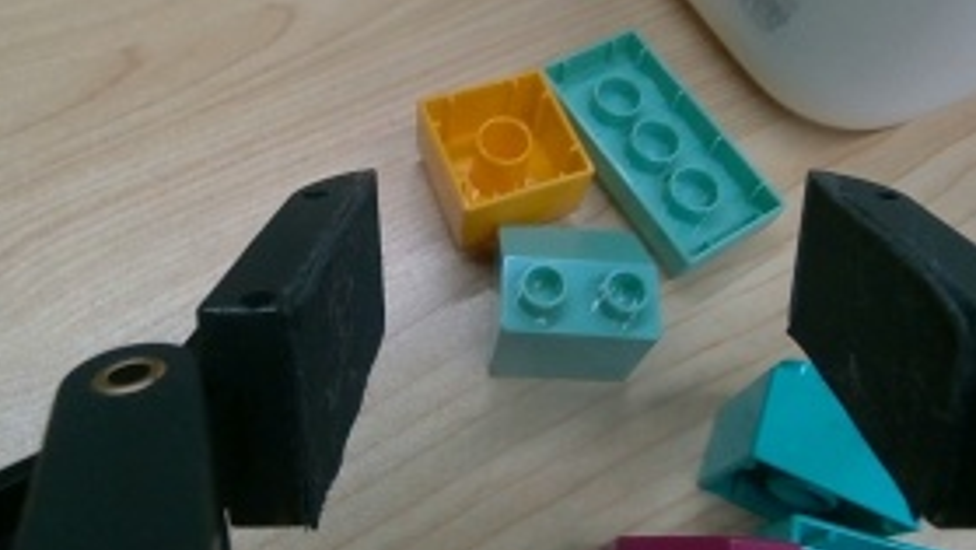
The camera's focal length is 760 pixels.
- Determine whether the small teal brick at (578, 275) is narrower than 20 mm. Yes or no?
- No
